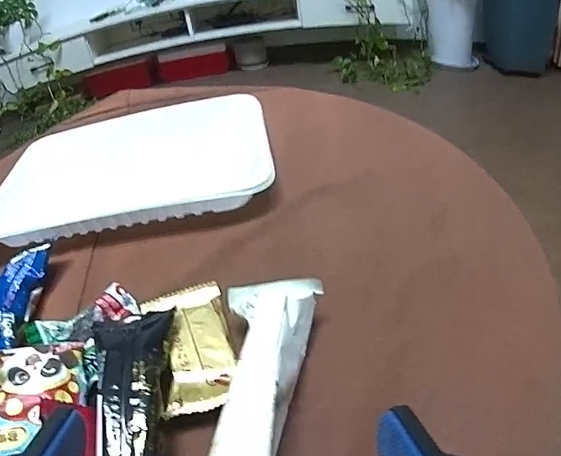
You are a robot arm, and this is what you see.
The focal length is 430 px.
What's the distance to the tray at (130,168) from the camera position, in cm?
43.4 centimetres.
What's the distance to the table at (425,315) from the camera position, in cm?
26.4 centimetres.
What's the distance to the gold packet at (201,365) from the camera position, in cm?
23.0 centimetres.
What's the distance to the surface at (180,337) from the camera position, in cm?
24.5 centimetres.
